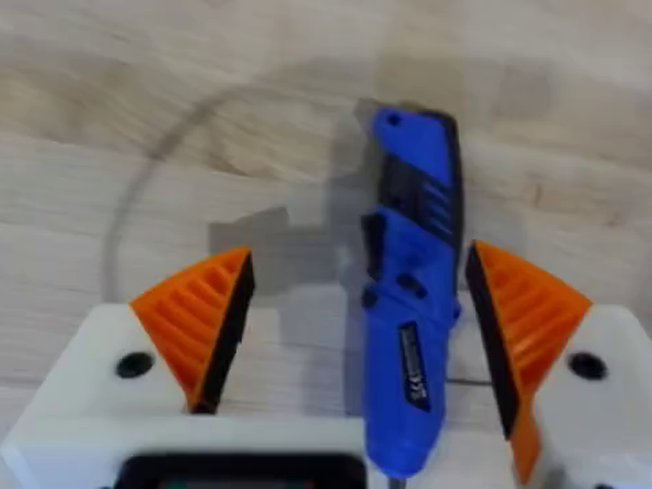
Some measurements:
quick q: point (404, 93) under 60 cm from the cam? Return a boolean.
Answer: true
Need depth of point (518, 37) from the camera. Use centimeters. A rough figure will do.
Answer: 27 cm
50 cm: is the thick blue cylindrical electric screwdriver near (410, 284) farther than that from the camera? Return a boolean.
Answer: false
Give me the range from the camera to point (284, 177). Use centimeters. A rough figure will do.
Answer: 27 cm
